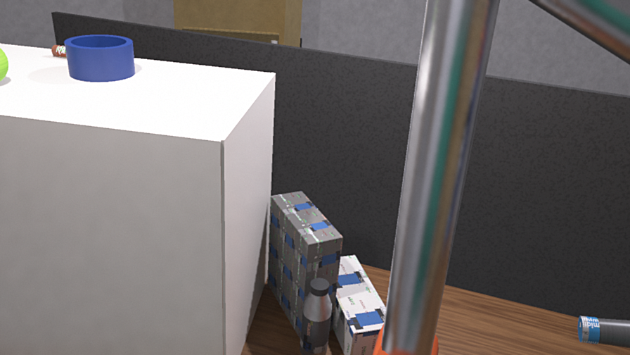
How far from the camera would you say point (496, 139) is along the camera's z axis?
1231 millimetres

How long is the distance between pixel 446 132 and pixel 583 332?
0.960 feet

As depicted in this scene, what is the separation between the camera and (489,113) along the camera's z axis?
121.0cm

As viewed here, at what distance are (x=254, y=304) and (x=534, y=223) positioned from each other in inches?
30.79

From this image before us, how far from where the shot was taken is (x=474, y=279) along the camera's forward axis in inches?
55.54

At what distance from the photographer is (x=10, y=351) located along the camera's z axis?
0.775 meters

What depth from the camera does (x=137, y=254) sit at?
0.658 meters

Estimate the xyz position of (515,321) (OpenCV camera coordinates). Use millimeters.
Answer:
(381, 274, 957)

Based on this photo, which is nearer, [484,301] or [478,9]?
[478,9]

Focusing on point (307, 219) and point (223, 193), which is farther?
point (307, 219)

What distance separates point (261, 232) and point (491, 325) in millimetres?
467

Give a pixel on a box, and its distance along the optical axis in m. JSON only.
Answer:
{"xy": [356, 309], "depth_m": 0.851}

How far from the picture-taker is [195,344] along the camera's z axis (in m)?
0.717

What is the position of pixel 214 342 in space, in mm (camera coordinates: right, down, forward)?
(-142, 233, 710)

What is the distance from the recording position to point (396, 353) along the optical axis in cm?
66.1

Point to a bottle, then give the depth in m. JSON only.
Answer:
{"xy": [316, 319], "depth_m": 0.797}

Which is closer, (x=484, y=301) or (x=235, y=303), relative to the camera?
(x=235, y=303)

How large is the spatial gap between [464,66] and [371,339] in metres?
0.502

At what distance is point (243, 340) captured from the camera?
0.847 m
